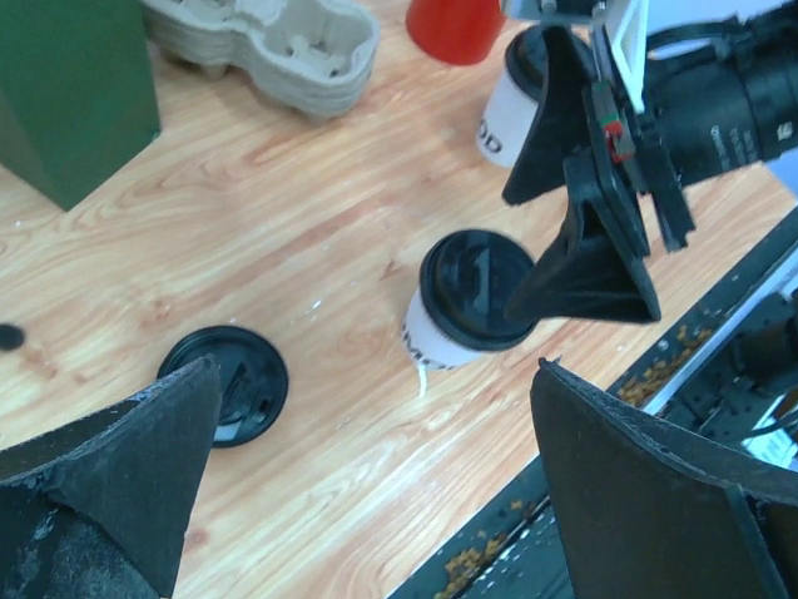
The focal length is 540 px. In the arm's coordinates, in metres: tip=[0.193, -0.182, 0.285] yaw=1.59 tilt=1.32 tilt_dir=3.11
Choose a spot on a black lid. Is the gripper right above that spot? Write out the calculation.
Black lid: at (254, 376)
Where the gripper would land: (297, 480)
Error right in the picture ≈ -0.039 m
Error up in the picture ≈ 0.073 m
Picture right, in the arm's axes = (cos(yaw), sin(yaw)) = (cos(1.59), sin(1.59)) = (-0.019, 1.000)
Picture up, in the arm's axes = (-sin(yaw), cos(yaw)) = (-1.000, -0.019)
Move = error right * picture right + error up * picture up = -0.039 * (-0.019, 1.000) + 0.073 * (-1.000, -0.019) = (-0.072, -0.040) m
Goal = tip + move = (0.193, -0.182) + (-0.072, -0.040) = (0.121, -0.222) m
Length of the move = sqrt((-0.072)^2 + (-0.040)^2) = 0.082 m
Lined up (within 0.02 m)? 0.082 >= 0.02, so no
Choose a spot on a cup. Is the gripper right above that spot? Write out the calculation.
Cup: at (513, 103)
Where the gripper would land: (297, 480)
Error right in the picture ≈ 0.162 m
Error up in the picture ≈ 0.322 m
Picture right, in the arm's axes = (cos(yaw), sin(yaw)) = (cos(1.59), sin(1.59)) = (-0.019, 1.000)
Picture up, in the arm's axes = (-sin(yaw), cos(yaw)) = (-1.000, -0.019)
Move = error right * picture right + error up * picture up = 0.162 * (-0.019, 1.000) + 0.322 * (-1.000, -0.019) = (-0.325, 0.156) m
Goal = tip + move = (0.193, -0.182) + (-0.325, 0.156) = (-0.132, -0.026) m
Length of the move = sqrt((-0.325)^2 + 0.156^2) = 0.361 m
Lined up (within 0.02 m)? 0.361 >= 0.02, so no
